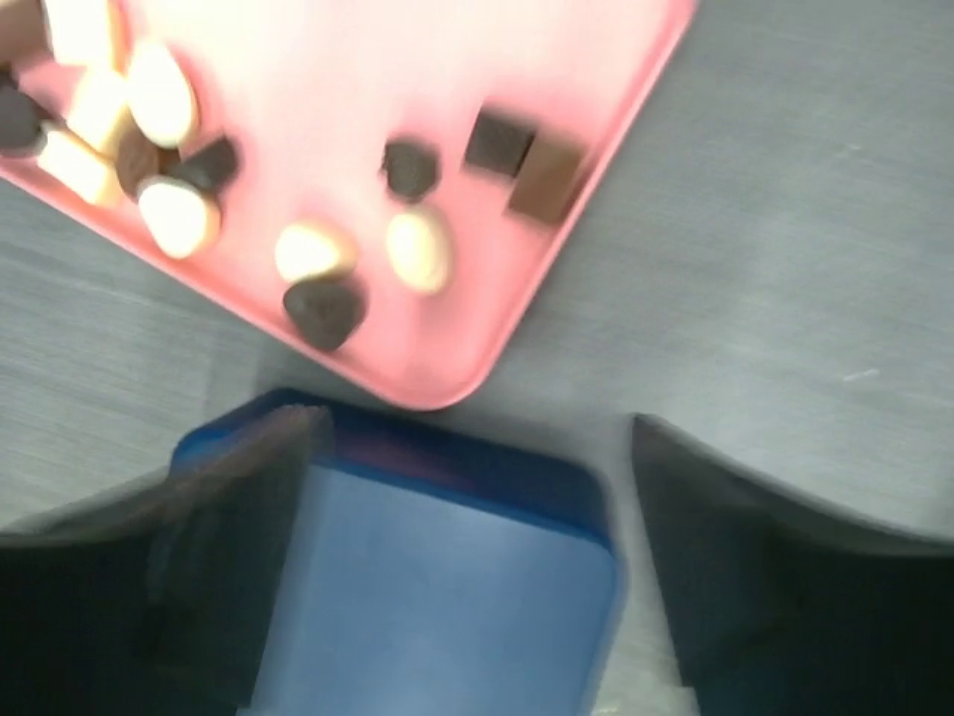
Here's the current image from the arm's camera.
Find the true width of the chocolate located at (x=325, y=309).
=> 3.2 cm
I'd like to know the distance between the pink tray located at (x=309, y=81) and the chocolate located at (x=325, y=309).
=> 10.0 cm
what depth is the chocolate located at (x=325, y=309) at
=> 25.4 cm
The pink tray — depth?
=> 25.4 cm
